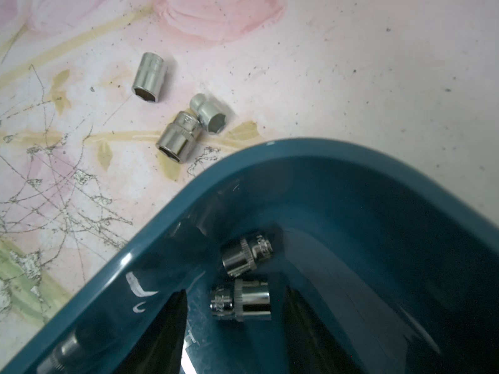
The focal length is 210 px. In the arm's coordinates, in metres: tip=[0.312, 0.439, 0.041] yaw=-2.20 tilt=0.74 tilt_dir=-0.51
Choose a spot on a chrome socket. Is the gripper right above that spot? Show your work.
Chrome socket: pixel (240, 300)
Where the gripper would land: (235, 299)
Offset right in the image ≈ 0.003 m
Offset up in the image ≈ 0.000 m
Image right, in the arm's axes = (cos(yaw), sin(yaw)) = (cos(-2.20), sin(-2.20)) = (-0.589, -0.808)
Image up, in the arm's axes = (-sin(yaw), cos(yaw)) = (0.808, -0.589)
Move = offset right × image right + offset up × image up = 0.003 × (-0.589, -0.808) + 0.000 × (0.808, -0.589) = (-0.002, -0.002) m
Goal = tip + move = (0.312, 0.439) + (-0.002, -0.002) = (0.310, 0.437) m
Distance to move = √((-0.002)² + (-0.002)²) = 0.003 m
Lined up (within 0.02 m)? 0.003 < 0.02, so yes
